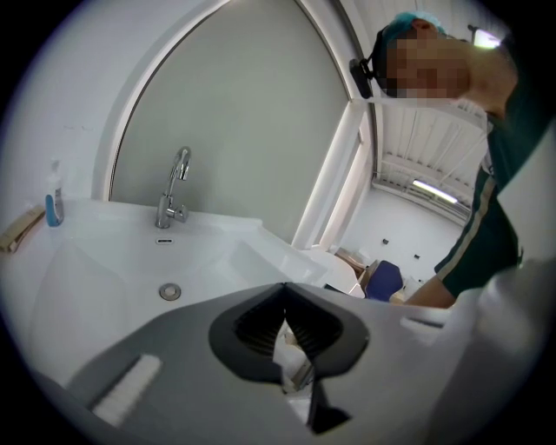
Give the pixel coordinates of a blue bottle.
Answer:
[54,206]

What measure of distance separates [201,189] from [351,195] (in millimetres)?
2259

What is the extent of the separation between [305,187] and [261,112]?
0.814 metres

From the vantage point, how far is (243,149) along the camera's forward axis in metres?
0.666

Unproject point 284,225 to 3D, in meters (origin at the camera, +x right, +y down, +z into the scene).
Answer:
(0.041, 0.027, 1.296)

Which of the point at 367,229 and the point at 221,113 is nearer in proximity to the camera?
the point at 221,113

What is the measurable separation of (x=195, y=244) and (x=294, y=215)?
1051 millimetres

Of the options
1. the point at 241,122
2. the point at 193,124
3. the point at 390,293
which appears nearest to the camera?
the point at 193,124

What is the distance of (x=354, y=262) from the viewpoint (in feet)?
5.645

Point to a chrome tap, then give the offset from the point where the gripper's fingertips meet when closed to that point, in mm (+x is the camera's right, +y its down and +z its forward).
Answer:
(163, 211), offset (-366, -88, 214)

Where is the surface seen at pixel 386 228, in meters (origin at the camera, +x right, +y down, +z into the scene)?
(3.198, 0.160, 3.337)

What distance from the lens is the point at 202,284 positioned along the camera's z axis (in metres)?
0.382

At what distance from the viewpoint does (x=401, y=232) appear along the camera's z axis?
3.073 meters

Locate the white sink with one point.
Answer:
(104, 260)

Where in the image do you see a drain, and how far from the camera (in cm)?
(171, 292), 29.5 cm

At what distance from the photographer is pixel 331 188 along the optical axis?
135.7 cm

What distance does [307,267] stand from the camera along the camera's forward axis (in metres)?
0.543

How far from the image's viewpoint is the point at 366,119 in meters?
1.373

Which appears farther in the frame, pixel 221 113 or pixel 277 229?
pixel 277 229

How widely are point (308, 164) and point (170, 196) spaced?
3.748ft

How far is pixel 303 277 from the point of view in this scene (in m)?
0.468
